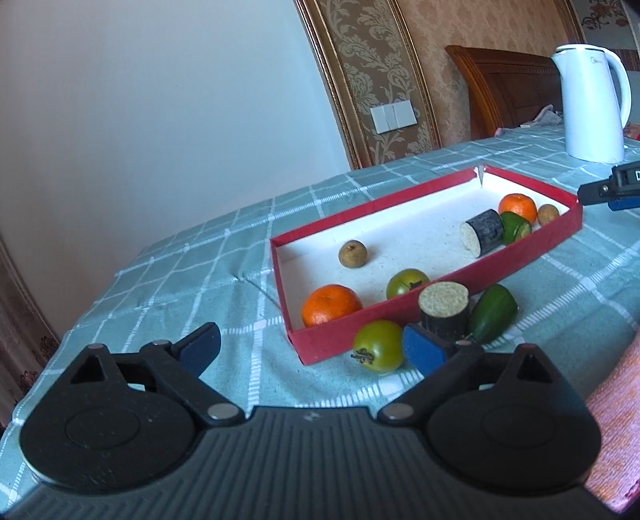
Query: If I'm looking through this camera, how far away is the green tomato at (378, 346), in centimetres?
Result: Estimated at 16.8 cm.
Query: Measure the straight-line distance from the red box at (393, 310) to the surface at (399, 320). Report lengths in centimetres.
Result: roughly 1.1 cm
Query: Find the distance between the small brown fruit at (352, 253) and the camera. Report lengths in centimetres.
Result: Depth: 28.8 cm.
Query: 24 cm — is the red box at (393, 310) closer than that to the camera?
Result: yes
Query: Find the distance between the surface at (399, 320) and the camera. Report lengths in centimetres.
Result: I'd estimate 19.5 cm.
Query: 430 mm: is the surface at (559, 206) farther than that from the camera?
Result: no
